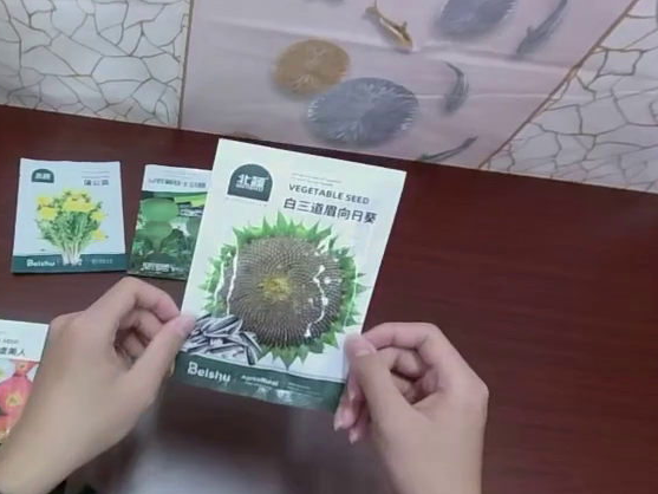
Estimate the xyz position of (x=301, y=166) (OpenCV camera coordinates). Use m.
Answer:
(-0.016, -0.053, 0.345)

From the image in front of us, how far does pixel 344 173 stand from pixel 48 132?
480mm

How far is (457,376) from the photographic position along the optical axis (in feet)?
1.141

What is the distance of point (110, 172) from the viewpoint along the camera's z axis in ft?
2.081

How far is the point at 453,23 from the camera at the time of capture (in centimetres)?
58.6

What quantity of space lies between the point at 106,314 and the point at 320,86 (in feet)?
1.439

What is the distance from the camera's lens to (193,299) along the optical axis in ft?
1.151

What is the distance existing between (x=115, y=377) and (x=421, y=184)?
0.557m

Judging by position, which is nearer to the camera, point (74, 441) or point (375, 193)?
point (74, 441)

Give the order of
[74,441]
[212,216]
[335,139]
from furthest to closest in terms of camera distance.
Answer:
[335,139] > [212,216] > [74,441]

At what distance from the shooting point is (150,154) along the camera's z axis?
2.195 feet

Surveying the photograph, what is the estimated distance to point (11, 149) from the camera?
0.615 m

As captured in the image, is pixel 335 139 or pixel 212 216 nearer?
pixel 212 216

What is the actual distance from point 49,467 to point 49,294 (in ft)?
0.929

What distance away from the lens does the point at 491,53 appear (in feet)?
2.047

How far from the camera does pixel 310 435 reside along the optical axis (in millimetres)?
498

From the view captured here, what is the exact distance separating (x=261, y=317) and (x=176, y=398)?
0.190m

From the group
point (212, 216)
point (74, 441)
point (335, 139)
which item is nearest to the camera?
point (74, 441)

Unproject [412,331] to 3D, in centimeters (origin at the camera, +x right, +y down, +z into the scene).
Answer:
(4.8, 5.6, 36.6)

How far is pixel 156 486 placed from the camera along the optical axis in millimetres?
445

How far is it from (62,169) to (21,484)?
1.468 ft

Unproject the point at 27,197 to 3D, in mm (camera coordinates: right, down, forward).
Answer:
(-330, -62, 579)
